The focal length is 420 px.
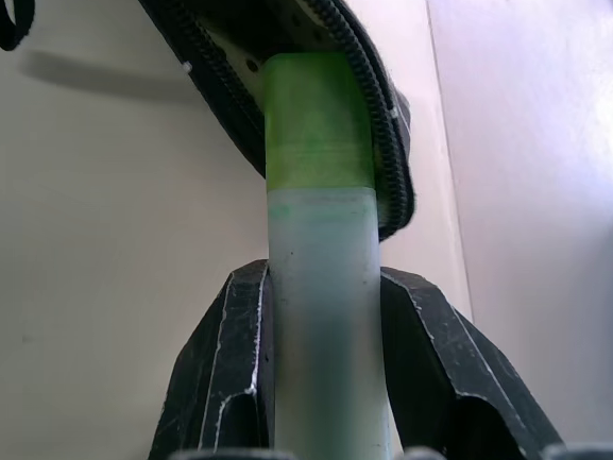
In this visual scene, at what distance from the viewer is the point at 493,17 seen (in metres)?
0.263

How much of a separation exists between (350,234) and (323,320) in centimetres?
1.8

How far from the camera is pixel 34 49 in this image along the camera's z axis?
0.119 metres

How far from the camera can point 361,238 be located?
0.089m

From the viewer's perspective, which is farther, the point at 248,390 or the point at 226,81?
the point at 226,81

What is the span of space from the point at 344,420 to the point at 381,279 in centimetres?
2.9

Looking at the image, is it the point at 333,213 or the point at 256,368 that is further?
the point at 333,213

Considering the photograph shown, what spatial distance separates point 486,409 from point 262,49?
80mm

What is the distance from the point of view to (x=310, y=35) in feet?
0.290

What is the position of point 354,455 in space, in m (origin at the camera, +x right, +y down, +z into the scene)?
(0.010, 0.045, 0.083)

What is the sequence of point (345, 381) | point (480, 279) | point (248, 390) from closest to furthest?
point (248, 390), point (345, 381), point (480, 279)

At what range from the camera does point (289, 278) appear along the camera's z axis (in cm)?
8.7

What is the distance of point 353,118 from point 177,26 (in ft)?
0.141

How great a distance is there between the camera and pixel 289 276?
87mm

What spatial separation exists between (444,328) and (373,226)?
0.096ft

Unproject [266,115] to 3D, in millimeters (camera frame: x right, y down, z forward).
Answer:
(-9, -26, 93)

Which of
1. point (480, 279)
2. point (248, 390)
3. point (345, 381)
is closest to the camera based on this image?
point (248, 390)

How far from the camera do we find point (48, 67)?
0.121 m

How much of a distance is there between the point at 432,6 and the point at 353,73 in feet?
0.602

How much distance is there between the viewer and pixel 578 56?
1.031 feet

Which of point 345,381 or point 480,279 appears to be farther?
point 480,279

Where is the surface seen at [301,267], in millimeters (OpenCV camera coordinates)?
(-1, 8, 87)

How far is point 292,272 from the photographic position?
0.087m
